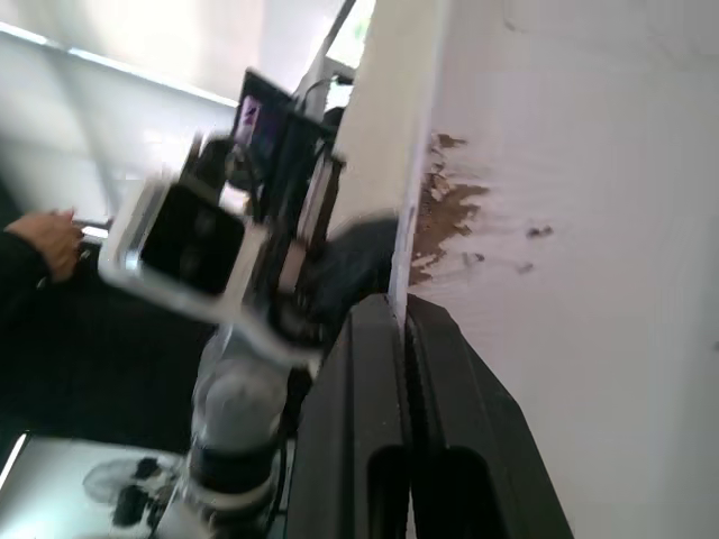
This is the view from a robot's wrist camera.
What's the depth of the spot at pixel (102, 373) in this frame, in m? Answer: 0.920
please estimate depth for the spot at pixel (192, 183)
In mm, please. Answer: 175
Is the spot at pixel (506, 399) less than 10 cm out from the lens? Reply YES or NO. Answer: YES
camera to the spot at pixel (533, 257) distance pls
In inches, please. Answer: 5.1
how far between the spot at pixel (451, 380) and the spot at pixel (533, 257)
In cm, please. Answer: 7.7
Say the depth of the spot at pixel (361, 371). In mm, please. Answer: 67
